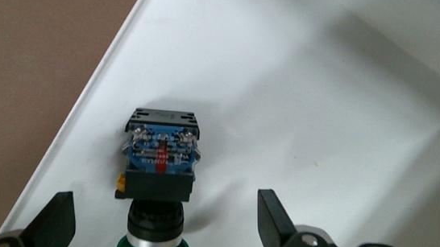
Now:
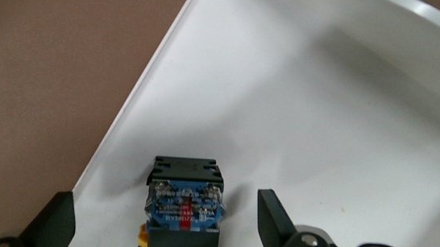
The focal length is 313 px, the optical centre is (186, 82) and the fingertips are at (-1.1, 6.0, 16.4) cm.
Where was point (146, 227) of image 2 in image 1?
[124, 171]
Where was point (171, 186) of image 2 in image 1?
[148, 130]
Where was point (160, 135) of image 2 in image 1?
[140, 88]
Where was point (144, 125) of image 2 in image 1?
[125, 78]
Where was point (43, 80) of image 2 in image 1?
[31, 43]
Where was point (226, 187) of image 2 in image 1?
[202, 136]
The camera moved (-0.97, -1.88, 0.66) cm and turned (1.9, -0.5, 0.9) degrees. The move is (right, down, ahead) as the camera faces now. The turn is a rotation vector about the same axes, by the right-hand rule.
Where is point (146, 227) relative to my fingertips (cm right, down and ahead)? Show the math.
Match in image 1: (124, 171)
Lens distortion: small
Corrected for the turn = (124, 171) rotated by (-1.9, 0.5, -0.9) degrees = (128, 183)
Parallax in y = 183 - 227 = -44 px
Pixels from centre = 183 - 82 = 101 px
Depth = (focal length · move down - pixels from centre · move ahead) / parallax = (313 · (-1.88) - 101 · 0.66) / (-44) = (-588.44 - 66.66) / (-44) = -655.1 / (-44) = 14.9 cm
Right of the camera = (x - centre x) · depth / focal length = (146 - 186) · 14.9 / 313 = -1.9 cm
Down from the camera = (y - centre y) · depth / focal length = (227 - 82) · 14.9 / 313 = 6.9 cm
Offset = (right, down, depth) - fingertips = (-1.9, 6.9, 14.9) - (-1.1, 6.0, 16.4) = (-0.8, 0.9, -1.5) cm
Between the fingers? yes
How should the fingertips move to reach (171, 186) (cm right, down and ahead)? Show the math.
Match in image 1: (148, 130)
Lens distortion: small
Corrected for the turn = (148, 130) rotated by (-1.9, 0.5, -0.9) degrees = (151, 141)
Parallax in y = 141 - 186 = -45 px
Pixels from centre = 141 - 82 = 59 px
Depth = (focal length · move down - pixels from centre · move ahead) / parallax = (313 · (-1.88) - 59 · 0.66) / (-45) = (-588.44 - 38.94) / (-45) = -627.38 / (-45) = 13.9 cm
Right of the camera = (x - centre x) · depth / focal length = (171 - 186) · 13.9 / 313 = -0.7 cm
Down from the camera = (y - centre y) · depth / focal length = (186 - 82) · 13.9 / 313 = 4.6 cm
Offset = (right, down, depth) - fingertips = (-0.7, 4.6, 13.9) - (-1.1, 6.0, 16.4) = (0.4, -1.4, -2.5) cm
Between the fingers? maybe
